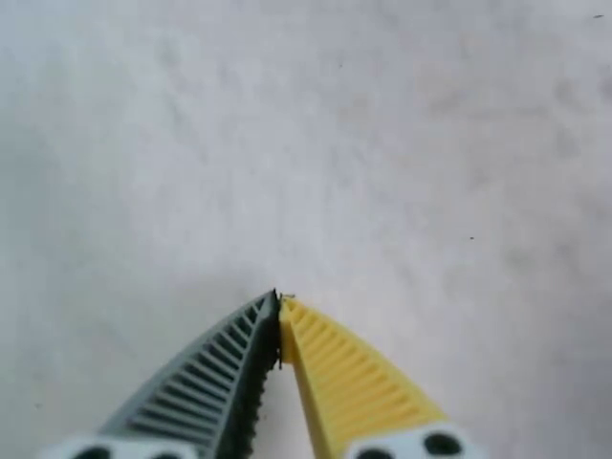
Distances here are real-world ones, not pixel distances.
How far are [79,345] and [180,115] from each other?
8.9 centimetres

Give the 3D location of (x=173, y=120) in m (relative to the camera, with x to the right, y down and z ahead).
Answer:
(-0.049, -0.041, 0.159)

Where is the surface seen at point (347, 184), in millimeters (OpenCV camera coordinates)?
(14, -16, 149)

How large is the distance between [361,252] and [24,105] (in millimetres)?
140

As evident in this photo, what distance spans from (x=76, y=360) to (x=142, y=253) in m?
0.042

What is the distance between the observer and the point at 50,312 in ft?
0.499

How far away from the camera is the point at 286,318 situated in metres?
0.118

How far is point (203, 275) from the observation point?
0.149 m

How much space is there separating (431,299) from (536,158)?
59 mm

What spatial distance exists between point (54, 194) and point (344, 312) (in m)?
0.114

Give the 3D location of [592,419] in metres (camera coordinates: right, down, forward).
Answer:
(0.086, 0.057, 0.130)

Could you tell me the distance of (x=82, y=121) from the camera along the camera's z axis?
0.163m

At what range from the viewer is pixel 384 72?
15.4 centimetres

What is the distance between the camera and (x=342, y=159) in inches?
5.92

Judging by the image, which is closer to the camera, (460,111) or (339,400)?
(339,400)

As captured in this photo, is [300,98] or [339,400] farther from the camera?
[300,98]

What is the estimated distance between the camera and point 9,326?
0.153 meters

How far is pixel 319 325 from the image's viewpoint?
0.114 metres

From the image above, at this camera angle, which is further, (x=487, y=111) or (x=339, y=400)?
(x=487, y=111)

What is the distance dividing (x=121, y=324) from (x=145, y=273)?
1.9 cm

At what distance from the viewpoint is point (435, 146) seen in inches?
5.82
